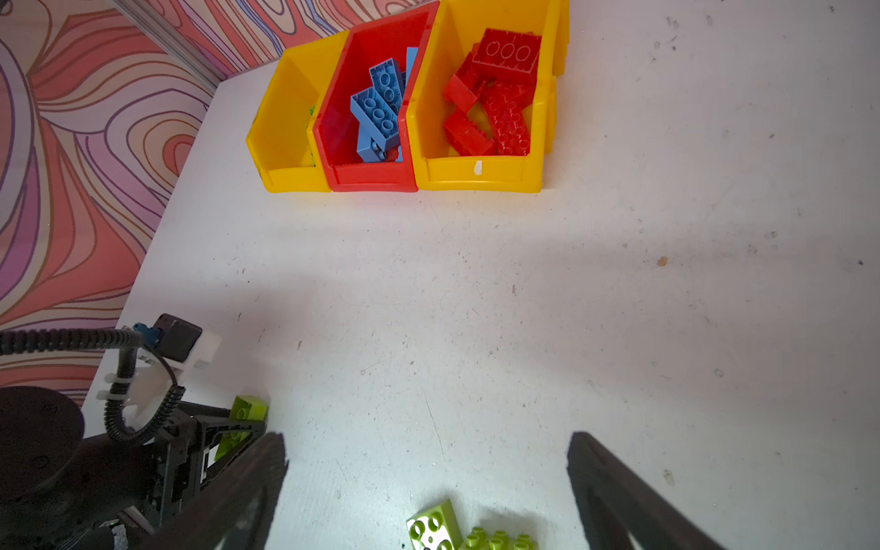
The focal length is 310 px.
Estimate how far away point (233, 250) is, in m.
0.468
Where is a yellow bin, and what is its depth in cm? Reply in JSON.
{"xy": [282, 144], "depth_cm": 43.3}
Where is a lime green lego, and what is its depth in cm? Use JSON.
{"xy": [249, 407], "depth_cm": 34.2}
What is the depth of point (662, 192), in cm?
24.7
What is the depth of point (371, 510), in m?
0.265
